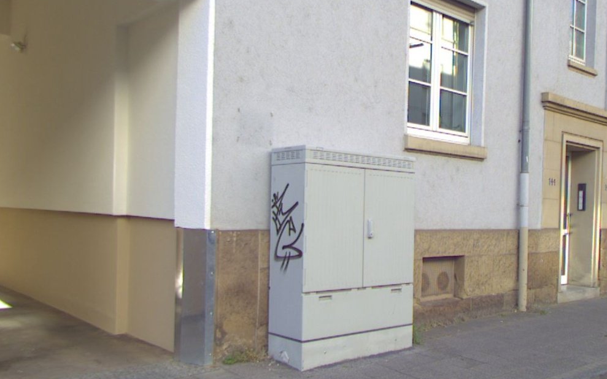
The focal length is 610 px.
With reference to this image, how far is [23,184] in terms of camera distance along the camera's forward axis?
8894 millimetres

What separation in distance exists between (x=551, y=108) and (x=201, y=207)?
18.9 ft

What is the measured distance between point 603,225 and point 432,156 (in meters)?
4.46

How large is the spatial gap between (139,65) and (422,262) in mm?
3605

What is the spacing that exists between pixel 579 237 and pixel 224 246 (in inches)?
276

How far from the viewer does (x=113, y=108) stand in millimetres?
6431

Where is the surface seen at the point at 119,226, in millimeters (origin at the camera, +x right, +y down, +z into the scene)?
(-1888, 380, 6511)

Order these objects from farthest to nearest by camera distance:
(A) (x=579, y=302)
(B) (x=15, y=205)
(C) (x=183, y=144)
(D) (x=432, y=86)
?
(B) (x=15, y=205), (A) (x=579, y=302), (D) (x=432, y=86), (C) (x=183, y=144)

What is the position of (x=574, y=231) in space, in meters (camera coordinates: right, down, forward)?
(4.58, 0.68, 9.92)

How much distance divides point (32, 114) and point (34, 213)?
130 cm

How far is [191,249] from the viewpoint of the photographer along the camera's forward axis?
17.3 feet

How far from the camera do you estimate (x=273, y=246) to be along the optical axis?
5507mm

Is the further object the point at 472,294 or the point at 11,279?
the point at 11,279

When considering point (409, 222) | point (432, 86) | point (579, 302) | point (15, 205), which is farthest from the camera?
point (15, 205)

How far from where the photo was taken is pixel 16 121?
922 centimetres

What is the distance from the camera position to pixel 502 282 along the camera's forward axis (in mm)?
7792

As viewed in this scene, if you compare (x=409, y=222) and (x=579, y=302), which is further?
(x=579, y=302)

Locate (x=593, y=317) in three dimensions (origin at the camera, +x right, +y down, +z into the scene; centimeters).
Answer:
(372, 159, 748)

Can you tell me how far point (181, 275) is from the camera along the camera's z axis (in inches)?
211

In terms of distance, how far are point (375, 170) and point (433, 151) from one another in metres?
1.60

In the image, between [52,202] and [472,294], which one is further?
[52,202]

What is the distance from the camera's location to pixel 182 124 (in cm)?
542

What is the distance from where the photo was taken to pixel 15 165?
9225 mm
